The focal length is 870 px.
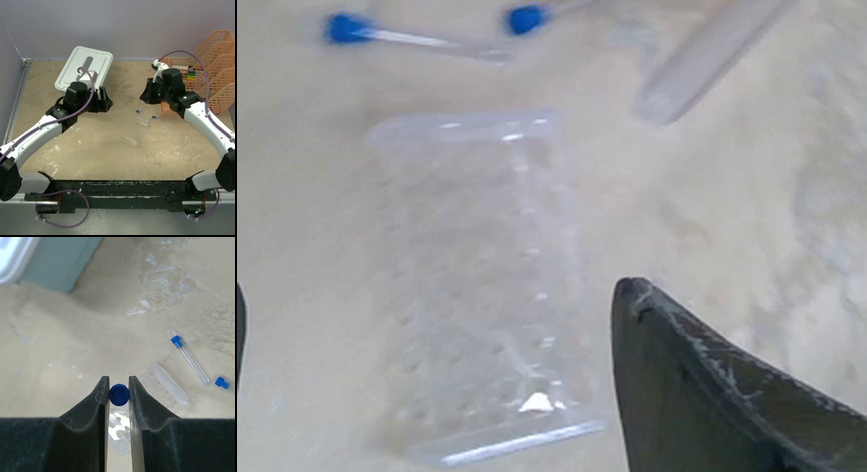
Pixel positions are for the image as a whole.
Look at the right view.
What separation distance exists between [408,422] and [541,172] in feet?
0.408

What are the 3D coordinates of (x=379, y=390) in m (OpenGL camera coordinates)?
(-0.069, -0.060, -0.347)

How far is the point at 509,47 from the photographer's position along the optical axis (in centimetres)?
39.7

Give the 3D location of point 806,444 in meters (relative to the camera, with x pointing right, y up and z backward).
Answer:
(0.023, -0.019, -0.084)

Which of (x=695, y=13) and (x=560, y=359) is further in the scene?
(x=695, y=13)

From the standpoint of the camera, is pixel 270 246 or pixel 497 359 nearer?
pixel 270 246

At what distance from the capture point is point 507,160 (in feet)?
1.277

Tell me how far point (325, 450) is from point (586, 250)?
0.477 ft

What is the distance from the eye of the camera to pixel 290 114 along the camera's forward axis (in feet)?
1.117

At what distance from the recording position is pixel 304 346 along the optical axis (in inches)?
13.15

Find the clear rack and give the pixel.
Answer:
(487, 266)

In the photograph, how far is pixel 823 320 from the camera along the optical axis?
475 millimetres

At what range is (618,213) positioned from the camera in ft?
1.366

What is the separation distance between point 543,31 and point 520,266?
11.3cm

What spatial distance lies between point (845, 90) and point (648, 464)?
0.429 meters

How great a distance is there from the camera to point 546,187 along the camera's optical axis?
39.7 cm

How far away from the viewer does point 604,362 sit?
40.3 cm

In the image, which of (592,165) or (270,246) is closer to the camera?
(270,246)
